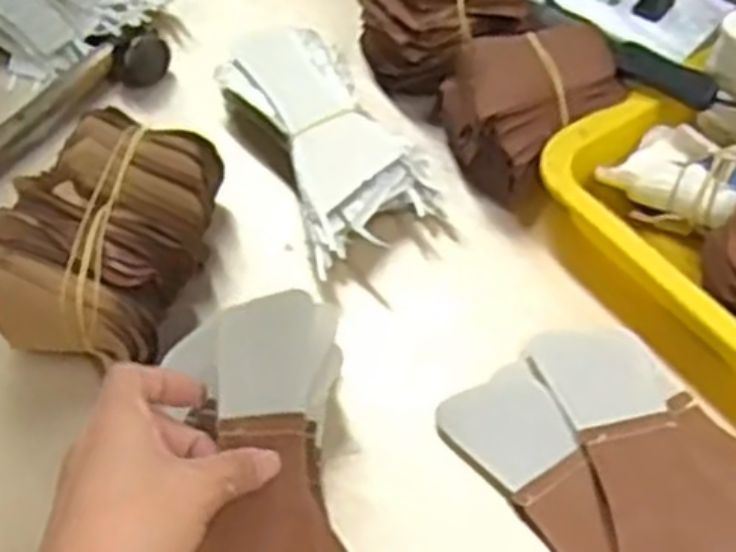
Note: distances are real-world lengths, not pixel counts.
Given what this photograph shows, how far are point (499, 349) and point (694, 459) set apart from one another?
0.118 meters

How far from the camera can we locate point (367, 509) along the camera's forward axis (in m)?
0.500

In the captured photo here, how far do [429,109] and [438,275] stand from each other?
0.130 metres

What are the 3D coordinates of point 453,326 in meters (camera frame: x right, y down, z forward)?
(0.047, 0.028, 0.571)

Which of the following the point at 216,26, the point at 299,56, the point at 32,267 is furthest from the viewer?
the point at 216,26

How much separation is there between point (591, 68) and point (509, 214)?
95 millimetres

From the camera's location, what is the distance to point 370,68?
2.216ft

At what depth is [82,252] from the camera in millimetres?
526

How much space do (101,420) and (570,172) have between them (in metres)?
0.292

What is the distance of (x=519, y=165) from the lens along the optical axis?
0.583 metres

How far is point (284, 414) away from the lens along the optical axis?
0.482 m

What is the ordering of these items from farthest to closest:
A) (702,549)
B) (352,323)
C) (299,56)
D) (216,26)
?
(216,26)
(299,56)
(352,323)
(702,549)

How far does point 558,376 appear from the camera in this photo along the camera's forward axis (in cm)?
51.9

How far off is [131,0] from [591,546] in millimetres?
475

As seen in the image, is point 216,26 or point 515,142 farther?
point 216,26

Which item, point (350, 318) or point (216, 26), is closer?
point (350, 318)

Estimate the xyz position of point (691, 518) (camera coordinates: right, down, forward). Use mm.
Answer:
(146, 109, 473)

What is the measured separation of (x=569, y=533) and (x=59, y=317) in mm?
270

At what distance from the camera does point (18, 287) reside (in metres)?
0.512

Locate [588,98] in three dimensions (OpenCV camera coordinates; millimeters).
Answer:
(126, -101, 589)

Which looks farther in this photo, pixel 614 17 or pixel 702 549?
pixel 614 17

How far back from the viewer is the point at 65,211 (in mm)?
534

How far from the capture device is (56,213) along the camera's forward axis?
533mm
